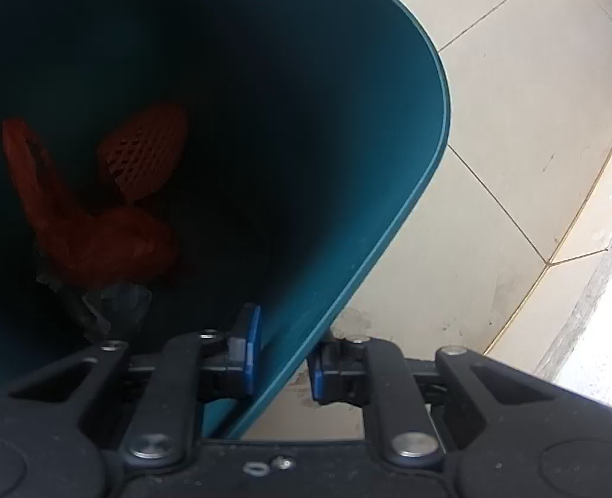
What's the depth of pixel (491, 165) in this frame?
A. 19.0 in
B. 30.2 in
A.
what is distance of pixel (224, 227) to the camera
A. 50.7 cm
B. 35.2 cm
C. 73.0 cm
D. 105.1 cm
B.
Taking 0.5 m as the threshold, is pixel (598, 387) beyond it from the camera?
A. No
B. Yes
A.
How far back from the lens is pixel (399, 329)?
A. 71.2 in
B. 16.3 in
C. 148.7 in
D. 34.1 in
B.
